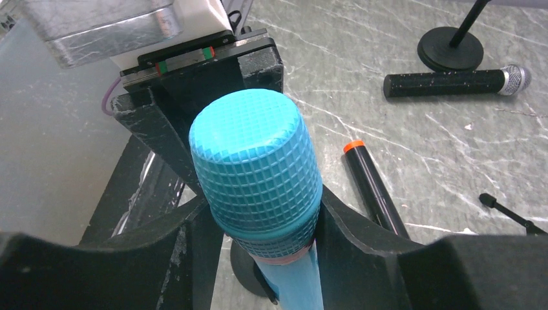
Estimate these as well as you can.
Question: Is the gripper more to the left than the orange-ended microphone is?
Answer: Yes.

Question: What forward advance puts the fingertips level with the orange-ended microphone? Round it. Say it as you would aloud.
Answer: Eleven centimetres.

